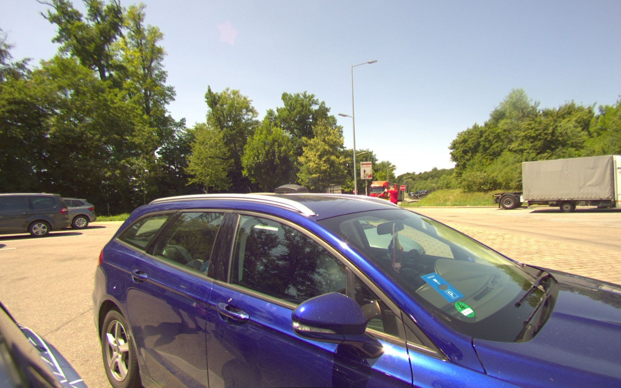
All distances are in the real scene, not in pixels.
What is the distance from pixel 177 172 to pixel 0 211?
98.7 ft

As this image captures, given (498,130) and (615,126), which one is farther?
(498,130)

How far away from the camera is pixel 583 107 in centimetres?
4064

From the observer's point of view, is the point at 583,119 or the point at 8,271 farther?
the point at 583,119

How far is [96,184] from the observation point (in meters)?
26.5

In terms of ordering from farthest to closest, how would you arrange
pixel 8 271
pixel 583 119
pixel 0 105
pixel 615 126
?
pixel 583 119
pixel 615 126
pixel 0 105
pixel 8 271

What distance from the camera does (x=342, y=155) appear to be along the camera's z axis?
24658 millimetres

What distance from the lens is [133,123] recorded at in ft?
97.1

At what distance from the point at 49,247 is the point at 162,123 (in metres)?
29.5

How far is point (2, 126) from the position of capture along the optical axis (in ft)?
68.6

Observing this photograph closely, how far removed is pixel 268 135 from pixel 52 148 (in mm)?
19834

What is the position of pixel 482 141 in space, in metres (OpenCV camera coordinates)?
(24.55, -6.97, 44.82)

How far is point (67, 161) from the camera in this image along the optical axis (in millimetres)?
24645

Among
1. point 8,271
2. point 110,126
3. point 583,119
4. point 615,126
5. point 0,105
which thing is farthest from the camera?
point 583,119

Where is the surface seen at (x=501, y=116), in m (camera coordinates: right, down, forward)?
(29.23, -11.09, 48.21)

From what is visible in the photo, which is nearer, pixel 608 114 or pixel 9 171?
pixel 9 171

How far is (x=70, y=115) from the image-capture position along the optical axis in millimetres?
25632

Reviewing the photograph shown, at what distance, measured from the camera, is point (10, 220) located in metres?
12.1

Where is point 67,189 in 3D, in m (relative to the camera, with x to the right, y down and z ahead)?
(-19.28, -0.24, 26.15)

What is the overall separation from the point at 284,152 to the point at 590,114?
36203 mm

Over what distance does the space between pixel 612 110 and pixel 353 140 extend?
3178 cm

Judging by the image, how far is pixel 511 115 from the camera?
4244 centimetres

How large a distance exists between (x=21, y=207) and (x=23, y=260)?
5987mm
